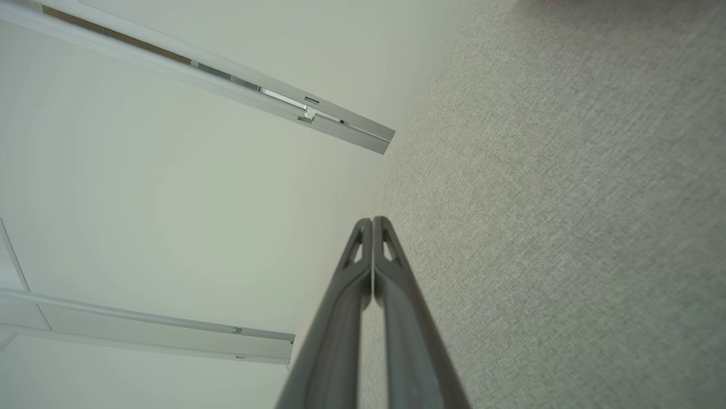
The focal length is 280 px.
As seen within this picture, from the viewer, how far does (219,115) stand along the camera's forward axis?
672 mm

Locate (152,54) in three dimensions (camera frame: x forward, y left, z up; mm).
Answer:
(583, 451, 317)

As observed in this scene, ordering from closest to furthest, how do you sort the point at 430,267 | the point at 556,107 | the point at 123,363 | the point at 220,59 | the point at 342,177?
1. the point at 556,107
2. the point at 430,267
3. the point at 220,59
4. the point at 342,177
5. the point at 123,363

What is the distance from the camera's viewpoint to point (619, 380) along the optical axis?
0.368ft

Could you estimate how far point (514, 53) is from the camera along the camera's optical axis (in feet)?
0.708

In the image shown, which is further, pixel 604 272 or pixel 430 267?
pixel 430 267

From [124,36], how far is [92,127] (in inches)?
9.72

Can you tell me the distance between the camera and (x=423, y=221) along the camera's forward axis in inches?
10.27

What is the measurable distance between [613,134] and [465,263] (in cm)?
11.3

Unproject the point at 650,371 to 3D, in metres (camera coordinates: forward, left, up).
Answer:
(0.104, -0.113, -0.067)

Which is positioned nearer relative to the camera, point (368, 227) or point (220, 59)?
point (368, 227)

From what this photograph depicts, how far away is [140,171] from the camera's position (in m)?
0.735

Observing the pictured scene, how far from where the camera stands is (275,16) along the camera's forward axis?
569 mm

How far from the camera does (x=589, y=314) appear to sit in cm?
12.7

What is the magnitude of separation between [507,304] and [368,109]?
61.5 centimetres

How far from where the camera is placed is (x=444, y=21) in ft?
1.965

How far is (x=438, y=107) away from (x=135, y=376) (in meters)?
1.351

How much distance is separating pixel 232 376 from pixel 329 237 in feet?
2.621

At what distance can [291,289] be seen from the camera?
1.091 meters

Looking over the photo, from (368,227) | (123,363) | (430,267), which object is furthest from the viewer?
(123,363)

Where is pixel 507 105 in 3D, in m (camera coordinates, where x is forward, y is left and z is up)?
(0.206, -0.107, 0.072)

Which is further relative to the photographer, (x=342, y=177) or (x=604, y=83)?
(x=342, y=177)

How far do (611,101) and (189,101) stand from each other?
0.759 metres
